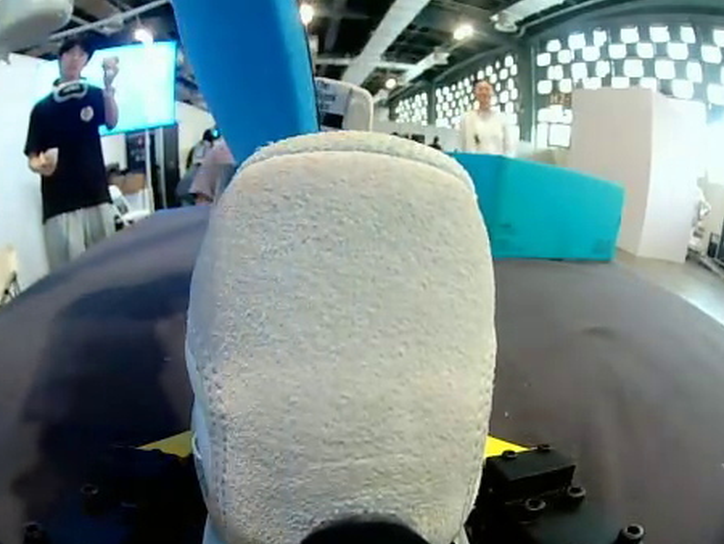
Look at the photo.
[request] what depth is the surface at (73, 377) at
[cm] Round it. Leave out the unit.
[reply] 16
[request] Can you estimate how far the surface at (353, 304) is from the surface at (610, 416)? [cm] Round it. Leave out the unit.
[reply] 20
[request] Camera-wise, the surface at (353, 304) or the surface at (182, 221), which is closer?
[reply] surface at (353, 304)
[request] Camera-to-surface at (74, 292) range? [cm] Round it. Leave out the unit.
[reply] 29
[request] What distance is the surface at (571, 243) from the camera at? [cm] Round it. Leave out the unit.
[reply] 46
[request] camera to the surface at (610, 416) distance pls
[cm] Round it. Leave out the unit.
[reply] 15
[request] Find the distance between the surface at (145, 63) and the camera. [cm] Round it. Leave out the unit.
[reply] 159
